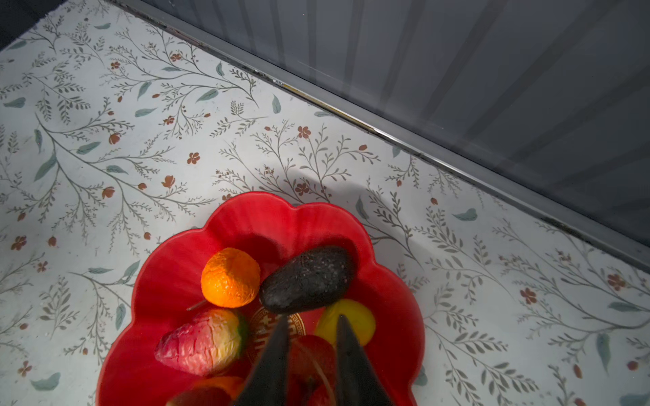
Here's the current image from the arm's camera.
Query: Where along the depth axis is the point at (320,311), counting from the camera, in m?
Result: The point at (320,311) sits about 0.231 meters away.
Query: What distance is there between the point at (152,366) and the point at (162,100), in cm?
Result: roughly 30.6 centimeters
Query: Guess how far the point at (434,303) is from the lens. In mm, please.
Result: About 233 millimeters from the camera.
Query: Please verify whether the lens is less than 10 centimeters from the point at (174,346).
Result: No
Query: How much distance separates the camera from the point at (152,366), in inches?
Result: I'd estimate 7.7 inches.
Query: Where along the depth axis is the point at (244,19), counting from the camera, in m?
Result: The depth is 0.332 meters.
